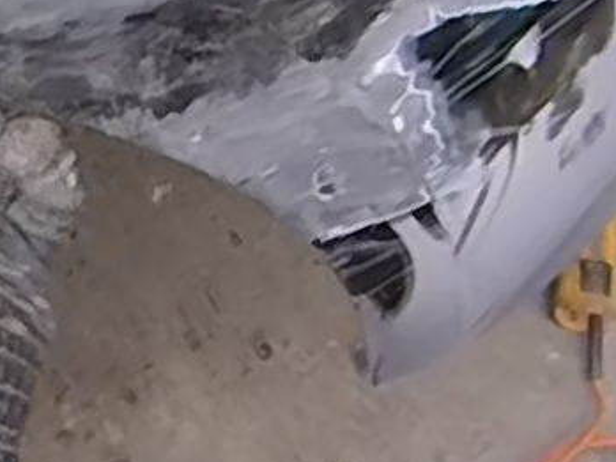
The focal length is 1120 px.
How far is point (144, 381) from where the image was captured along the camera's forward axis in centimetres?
102.3

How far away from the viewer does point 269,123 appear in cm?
39.1

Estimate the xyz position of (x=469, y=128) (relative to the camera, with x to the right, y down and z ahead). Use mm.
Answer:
(67, -42, 463)

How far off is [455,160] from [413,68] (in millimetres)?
68

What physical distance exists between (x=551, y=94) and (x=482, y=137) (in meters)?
0.044

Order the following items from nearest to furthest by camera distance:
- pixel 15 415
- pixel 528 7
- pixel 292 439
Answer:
pixel 15 415
pixel 528 7
pixel 292 439

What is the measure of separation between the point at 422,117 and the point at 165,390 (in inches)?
25.01

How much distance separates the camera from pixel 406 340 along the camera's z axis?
56.6 centimetres

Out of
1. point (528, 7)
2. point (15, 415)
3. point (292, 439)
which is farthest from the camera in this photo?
point (292, 439)

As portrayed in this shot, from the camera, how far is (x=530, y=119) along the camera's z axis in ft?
1.620

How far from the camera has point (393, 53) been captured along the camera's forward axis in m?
0.404

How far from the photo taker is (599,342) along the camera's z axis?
3.326 feet

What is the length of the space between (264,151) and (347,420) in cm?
63.7

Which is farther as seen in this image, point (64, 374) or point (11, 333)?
point (64, 374)

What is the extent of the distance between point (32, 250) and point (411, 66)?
15.0 cm

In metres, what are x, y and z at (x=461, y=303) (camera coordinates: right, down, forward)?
(0.079, 0.037, 0.574)

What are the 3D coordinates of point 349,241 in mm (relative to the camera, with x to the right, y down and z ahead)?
(18, 5, 476)

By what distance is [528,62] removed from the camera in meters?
0.465

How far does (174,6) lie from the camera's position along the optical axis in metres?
0.330

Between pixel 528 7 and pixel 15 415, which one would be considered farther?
pixel 528 7

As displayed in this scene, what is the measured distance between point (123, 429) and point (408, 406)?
25.8 centimetres

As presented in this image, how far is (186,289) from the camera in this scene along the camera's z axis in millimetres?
1088

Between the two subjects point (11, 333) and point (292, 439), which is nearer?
point (11, 333)
